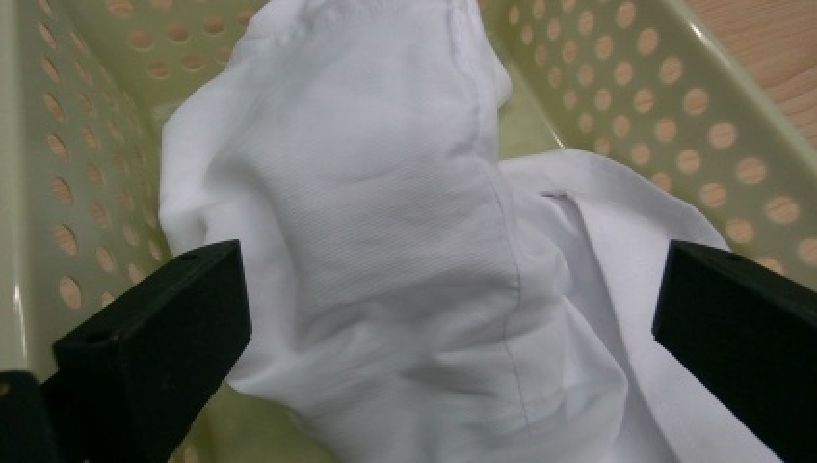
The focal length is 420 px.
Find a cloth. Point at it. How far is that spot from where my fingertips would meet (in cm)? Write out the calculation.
Where the fingertips would meet: at (444, 259), depth ≈ 11.4 cm
Cloth: at (405, 251), depth ≈ 11.5 cm
Forward = object depth − fingertip depth = 11.5 − 11.4 = 0.1 cm
Right of the fingertips ≈ -1.0 cm
Down from the fingertips ≈ -0.2 cm
Distance = √(forward² + right² + down²) = √(0.1² + (-1.0)² + (-0.2)²) = 1.0 cm
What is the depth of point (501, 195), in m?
0.121
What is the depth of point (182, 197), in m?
0.145
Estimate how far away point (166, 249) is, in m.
0.172
